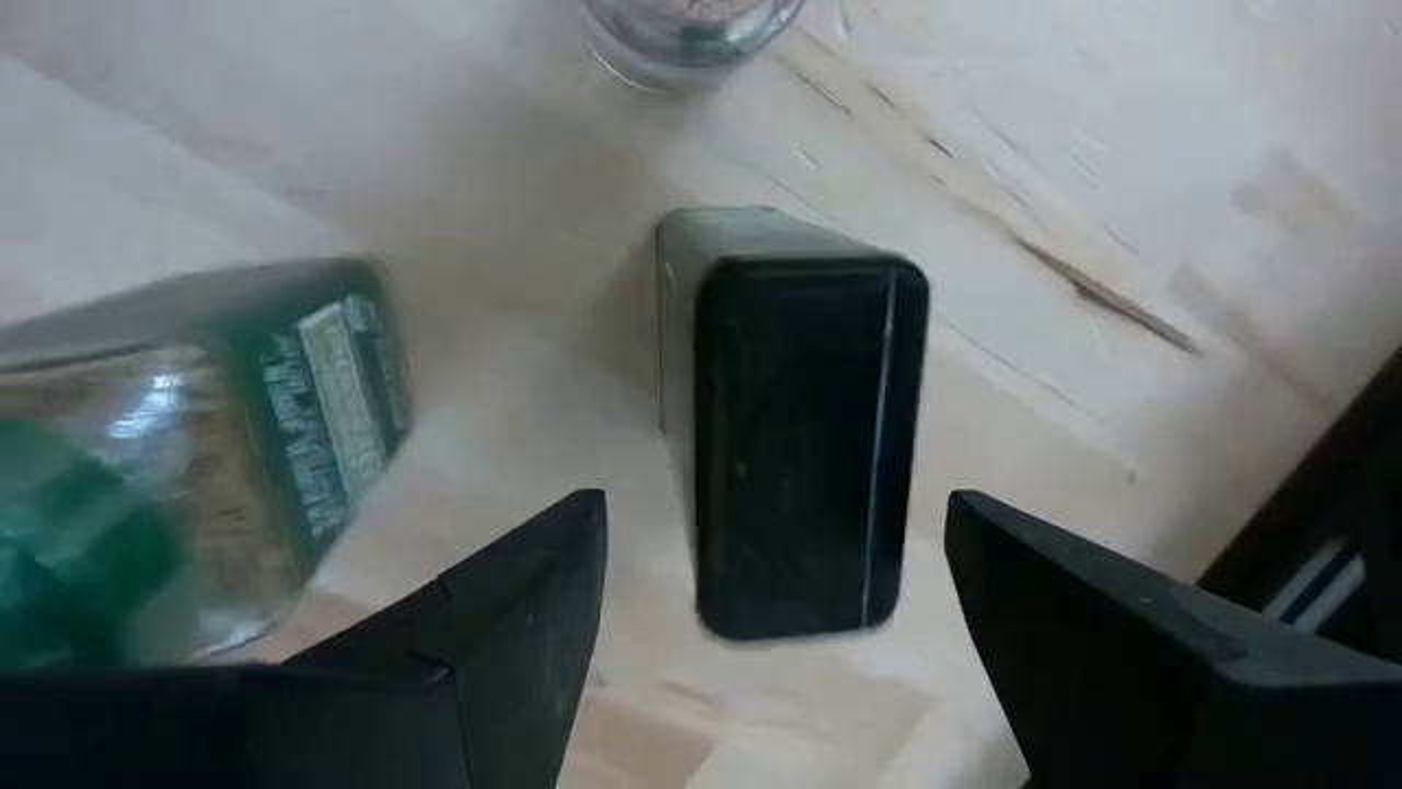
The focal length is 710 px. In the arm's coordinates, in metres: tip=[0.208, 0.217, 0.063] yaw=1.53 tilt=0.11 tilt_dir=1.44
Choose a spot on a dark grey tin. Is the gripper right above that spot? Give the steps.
Dark grey tin: pixel (800, 439)
Spot straight below the gripper: (785, 517)
Error right in the picture ≈ 0.000 m
Error up in the picture ≈ 0.016 m
Picture right, in the arm's axes = (cos(yaw), sin(yaw)) = (cos(1.53), sin(1.53)) = (0.041, 0.999)
Picture up, in the arm's axes = (-sin(yaw), cos(yaw)) = (-0.999, 0.041)
Move = error right × picture right + error up × picture up = 0.000 × (0.041, 0.999) + 0.016 × (-0.999, 0.041) = (-0.016, 0.001) m
Goal = tip + move = (0.208, 0.217) + (-0.016, 0.001) = (0.192, 0.218) m
Distance to move = √((-0.016)² + 0.001²) = 0.016 m
Lined up (within 0.02 m)? 0.016 < 0.02, so yes
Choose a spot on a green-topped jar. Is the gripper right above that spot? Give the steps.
Green-topped jar: pixel (198, 494)
Spot straight below the gripper: (785, 517)
Error right in the picture ≈ -0.074 m
Error up in the picture ≈ 0.016 m
Picture right, in the arm's axes = (cos(yaw), sin(yaw)) = (cos(1.53), sin(1.53)) = (0.041, 0.999)
Picture up, in the arm's axes = (-sin(yaw), cos(yaw)) = (-0.999, 0.041)
Move = error right × picture right + error up × picture up = -0.074 × (0.041, 0.999) + 0.016 × (-0.999, 0.041) = (-0.019, -0.073) m
Goal = tip + move = (0.208, 0.217) + (-0.019, -0.073) = (0.189, 0.144) m
Distance to move = √((-0.019)² + (-0.073)²) = 0.075 m
Lined up (within 0.02 m)? 0.075 ≥ 0.02, so no
